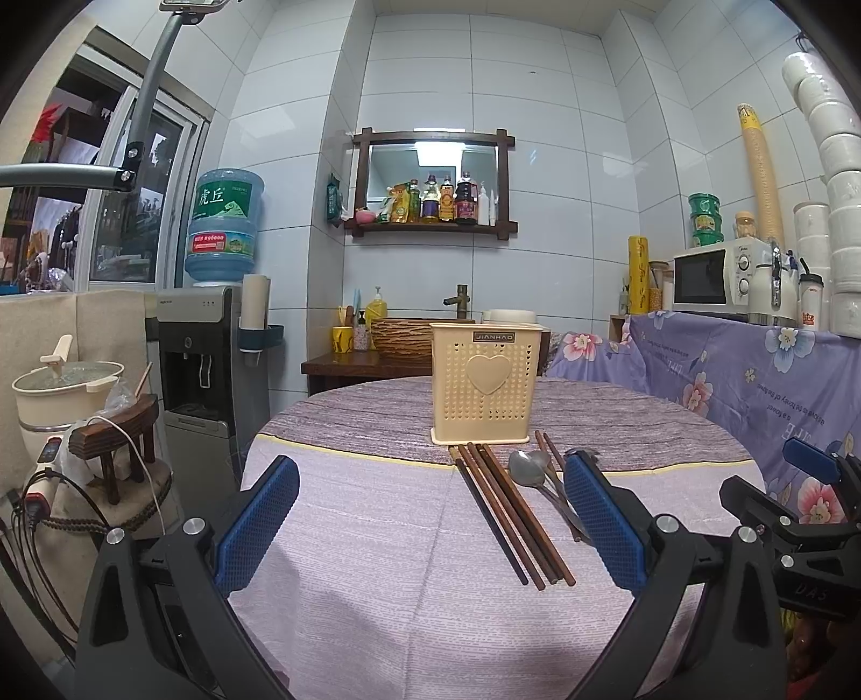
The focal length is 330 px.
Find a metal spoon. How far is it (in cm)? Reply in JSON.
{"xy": [524, 465], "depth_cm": 32.5}
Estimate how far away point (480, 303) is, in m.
1.460
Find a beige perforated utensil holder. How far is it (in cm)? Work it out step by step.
Pixel: (485, 365)
Edges: (432, 383), (534, 383)
Size in pixels = 534 - 432 = 102 px
Physical size ≈ 13.3 cm
Distance = focal length · physical size / size in pixels = 330 · 13.3 / 102 = 43.0 cm
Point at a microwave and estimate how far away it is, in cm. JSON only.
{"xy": [710, 287], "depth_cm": 81.0}
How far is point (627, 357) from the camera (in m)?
1.016
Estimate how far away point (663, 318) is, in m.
0.998
